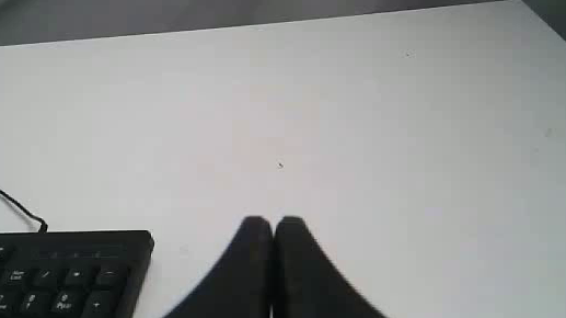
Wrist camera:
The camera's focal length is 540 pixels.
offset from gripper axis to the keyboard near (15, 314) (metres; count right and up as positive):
[-0.14, -0.13]
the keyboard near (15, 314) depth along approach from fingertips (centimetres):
15
